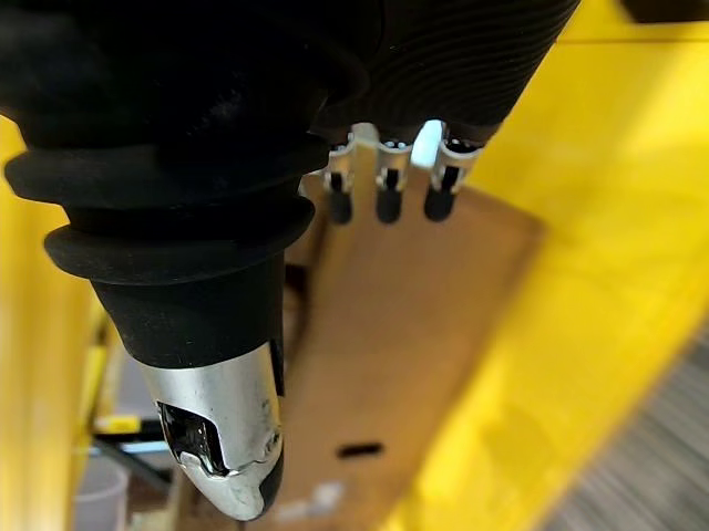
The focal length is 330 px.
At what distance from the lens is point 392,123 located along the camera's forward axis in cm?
9.6

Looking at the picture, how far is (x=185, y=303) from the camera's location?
2.42 inches

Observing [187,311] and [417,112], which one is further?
[417,112]

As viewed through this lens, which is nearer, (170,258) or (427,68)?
(170,258)

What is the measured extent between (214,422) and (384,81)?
0.088 m

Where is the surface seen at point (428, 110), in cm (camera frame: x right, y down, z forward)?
(2.2, -4.5, 9.0)

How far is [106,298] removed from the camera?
6.2 cm

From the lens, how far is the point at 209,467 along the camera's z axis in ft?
0.255

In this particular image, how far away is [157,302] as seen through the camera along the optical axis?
0.060m

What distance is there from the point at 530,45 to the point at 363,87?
36 millimetres

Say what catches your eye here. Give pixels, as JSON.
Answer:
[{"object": "brown cardboard box", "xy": [410, 333]}]

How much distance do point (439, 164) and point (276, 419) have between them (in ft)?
0.390

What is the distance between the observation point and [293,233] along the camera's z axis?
6.3 cm

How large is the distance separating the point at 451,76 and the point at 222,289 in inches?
2.80

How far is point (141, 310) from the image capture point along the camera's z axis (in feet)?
0.199

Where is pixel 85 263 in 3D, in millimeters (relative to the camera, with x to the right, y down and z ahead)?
(-42, -2, 54)

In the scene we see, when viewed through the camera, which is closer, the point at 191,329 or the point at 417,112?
the point at 191,329

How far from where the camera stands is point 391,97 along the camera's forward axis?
8.6 cm
